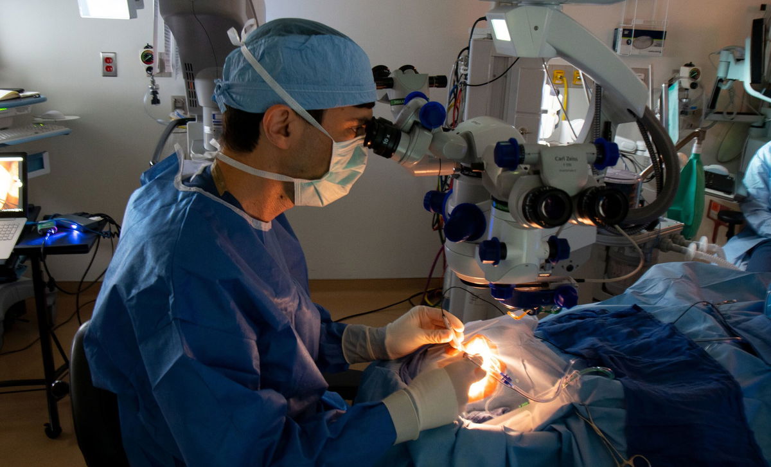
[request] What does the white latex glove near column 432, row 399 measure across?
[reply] Approximately 8.2 centimeters
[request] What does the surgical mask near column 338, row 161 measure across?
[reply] Approximately 16.3 centimeters
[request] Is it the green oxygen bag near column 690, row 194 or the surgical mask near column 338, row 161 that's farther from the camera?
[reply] The green oxygen bag
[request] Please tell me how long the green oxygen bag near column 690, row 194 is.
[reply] Approximately 24.4 centimeters
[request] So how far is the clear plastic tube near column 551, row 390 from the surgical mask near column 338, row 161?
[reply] Approximately 50.6 centimeters
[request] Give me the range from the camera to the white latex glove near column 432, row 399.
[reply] Approximately 104.7 centimeters
